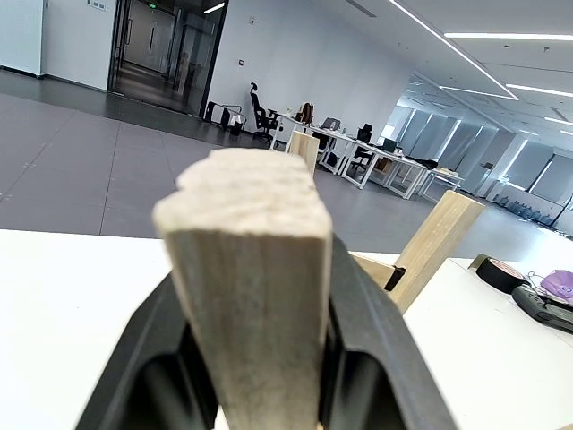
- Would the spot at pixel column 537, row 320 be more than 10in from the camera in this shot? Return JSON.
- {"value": true}
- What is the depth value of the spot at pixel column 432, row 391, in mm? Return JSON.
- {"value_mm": 49}
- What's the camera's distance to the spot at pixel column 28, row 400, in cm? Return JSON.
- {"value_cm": 19.2}
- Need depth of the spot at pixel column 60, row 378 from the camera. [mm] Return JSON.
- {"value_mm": 213}
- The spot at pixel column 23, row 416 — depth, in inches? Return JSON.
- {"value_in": 7.2}
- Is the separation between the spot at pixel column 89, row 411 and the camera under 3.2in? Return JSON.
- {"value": true}
